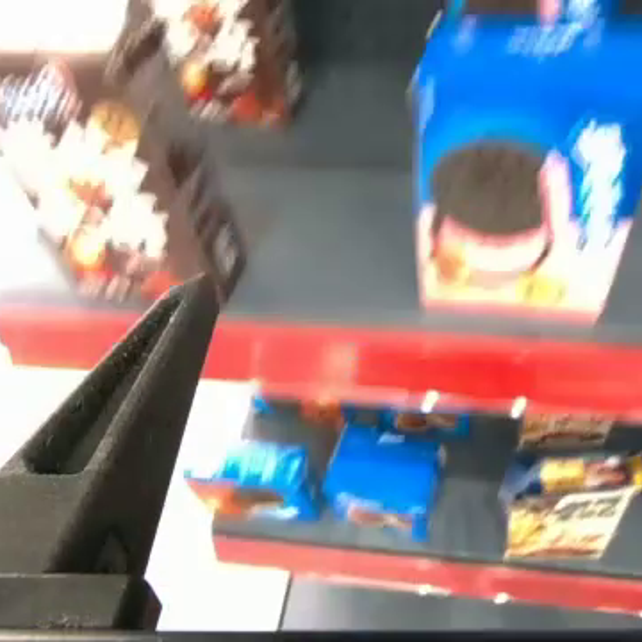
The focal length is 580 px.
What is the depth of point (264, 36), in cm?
38.1
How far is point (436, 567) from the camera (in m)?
0.62
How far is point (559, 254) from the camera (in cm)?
27.1
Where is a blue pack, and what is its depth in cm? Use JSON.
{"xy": [384, 473], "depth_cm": 58.6}
